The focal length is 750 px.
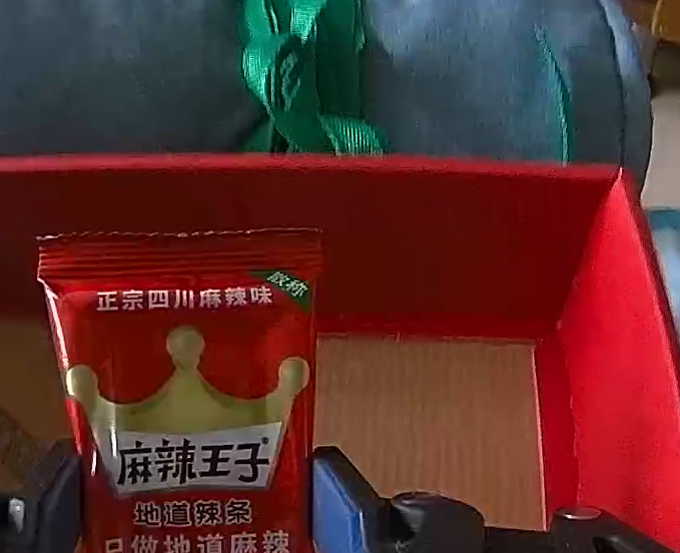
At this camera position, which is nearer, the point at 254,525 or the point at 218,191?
the point at 254,525

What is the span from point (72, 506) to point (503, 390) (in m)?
0.155

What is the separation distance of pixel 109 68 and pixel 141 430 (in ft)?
0.544

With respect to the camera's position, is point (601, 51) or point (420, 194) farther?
point (601, 51)

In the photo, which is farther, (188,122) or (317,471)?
(188,122)

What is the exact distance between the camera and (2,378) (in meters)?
0.237

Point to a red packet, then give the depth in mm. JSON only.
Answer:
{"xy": [191, 444], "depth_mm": 133}

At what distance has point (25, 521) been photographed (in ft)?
0.305

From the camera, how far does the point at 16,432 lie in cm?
22.3

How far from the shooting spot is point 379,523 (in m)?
0.100

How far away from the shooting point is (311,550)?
134 mm

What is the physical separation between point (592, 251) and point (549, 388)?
46 millimetres

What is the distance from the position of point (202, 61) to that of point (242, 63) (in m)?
0.016

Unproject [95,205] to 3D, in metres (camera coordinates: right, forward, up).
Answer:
(-0.074, 0.218, 0.022)

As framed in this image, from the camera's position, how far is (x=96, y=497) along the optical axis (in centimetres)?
12.8

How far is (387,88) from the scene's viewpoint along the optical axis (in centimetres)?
27.4

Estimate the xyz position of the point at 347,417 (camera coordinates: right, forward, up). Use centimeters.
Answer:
(0.3, 22.9, -4.3)

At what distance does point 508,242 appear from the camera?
222 mm
